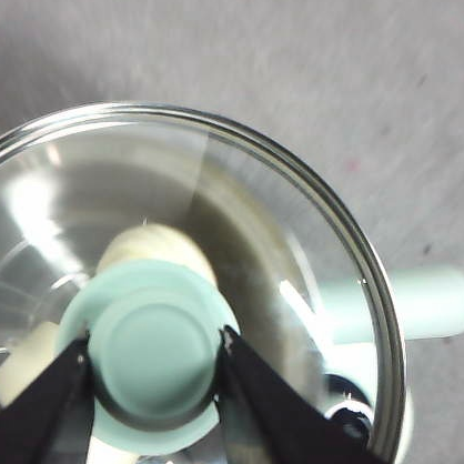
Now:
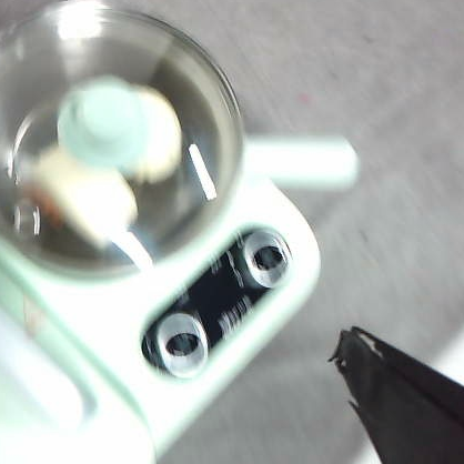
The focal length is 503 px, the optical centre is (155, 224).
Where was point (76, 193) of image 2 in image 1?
hidden
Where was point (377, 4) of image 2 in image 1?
[428, 34]
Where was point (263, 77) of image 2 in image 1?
[297, 142]
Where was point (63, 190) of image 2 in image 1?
hidden
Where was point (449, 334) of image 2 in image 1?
out of view
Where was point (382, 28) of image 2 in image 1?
[437, 63]
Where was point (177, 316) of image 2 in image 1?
out of view
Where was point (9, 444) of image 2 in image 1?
out of view
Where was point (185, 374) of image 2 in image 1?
out of view
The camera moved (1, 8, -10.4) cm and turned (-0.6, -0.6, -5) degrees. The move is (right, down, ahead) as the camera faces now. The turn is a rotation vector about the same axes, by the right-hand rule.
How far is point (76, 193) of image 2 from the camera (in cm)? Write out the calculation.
Match in image 1: hidden, so can't triangulate
Estimated depth: about 27.6 cm
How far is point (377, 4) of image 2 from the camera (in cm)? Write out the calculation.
Match in image 1: (428, 34)
Lens distortion: small
Corrected for the turn = (428, 34) rotated by (0.6, 0.6, 5) degrees = (452, 52)
Parallax in x = 452 - 377 = 75 px
Pixels from centre = 452 - 155 = 297 px
Depth = (focal length * move right - pixels from centre * move ahead) / parallax = (503 * 1 - 297 * (-10.4)) / 75 = (503 - (-3088.8)) / 75 = 3591.8 / 75 = 47.9 cm
